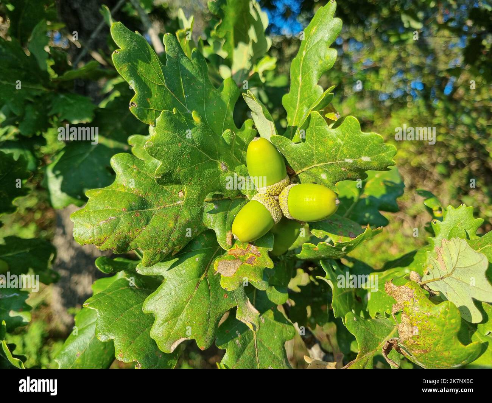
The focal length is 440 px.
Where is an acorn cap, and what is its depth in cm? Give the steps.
Pixel: (284, 201)
Edge pixels: (285, 215), (286, 186)
Apparent size = sqrt((286 - 285)^2 + (215 - 186)^2) = 29 px
Physical size ≈ 1.4 cm
Depth = focal length * physical size / apparent size = 440 * 1.4 / 29 = 21.2 cm
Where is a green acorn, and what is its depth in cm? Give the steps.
Pixel: (266, 167)
Edge pixels: (255, 137), (277, 195)
Apparent size = sqrt((277 - 255)^2 + (195 - 137)^2) = 62 px
Physical size ≈ 2.8 cm
Depth = focal length * physical size / apparent size = 440 * 2.8 / 62 = 19.9 cm
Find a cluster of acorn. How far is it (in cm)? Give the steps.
Pixel: (278, 200)
Edge pixels: (257, 137), (293, 242)
Apparent size = sqrt((293 - 257)^2 + (242 - 137)^2) = 111 px
Physical size ≈ 5.0 cm
Depth = focal length * physical size / apparent size = 440 * 5.0 / 111 = 19.8 cm
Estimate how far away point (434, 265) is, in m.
0.21
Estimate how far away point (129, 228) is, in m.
0.19
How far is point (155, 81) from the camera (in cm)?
20.0
